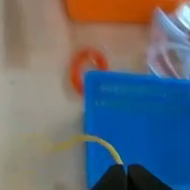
### Distance of the surface at (15, 33) relative to the surface at (165, 109)? In meters, please. Number only.
0.188

### The surface at (161, 4) is how far from the surface at (71, 96)? In meters, please. Number only.
0.151

### Calculate the distance from the surface at (98, 68) to the surface at (34, 100). In meters, please. Number only.
0.084

### distance from camera to the surface at (15, 33)? In meters, please. Number only.
0.384

### Let me know the depth of the surface at (98, 68). In meters, please. Number only.
0.385

### How far is the surface at (71, 96) from me, looking through this camera? In meters, please. Number only.
0.361

